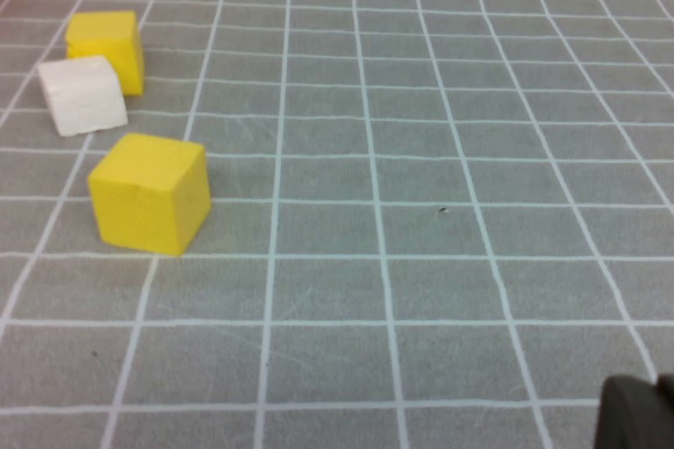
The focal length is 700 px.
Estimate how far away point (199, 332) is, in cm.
27.1
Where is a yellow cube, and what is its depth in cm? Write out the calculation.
Position in the image: (148, 186)
Opposite edges: (88, 183), (209, 203)
Apparent size = sqrt((209 - 88)^2 + (203 - 183)^2) = 123 px
Physical size: about 5.3 cm
Distance = focal length * physical size / apparent size = 700 * 5.3 / 123 = 30.2 cm
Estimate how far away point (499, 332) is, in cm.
28.1
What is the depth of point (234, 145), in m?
0.371
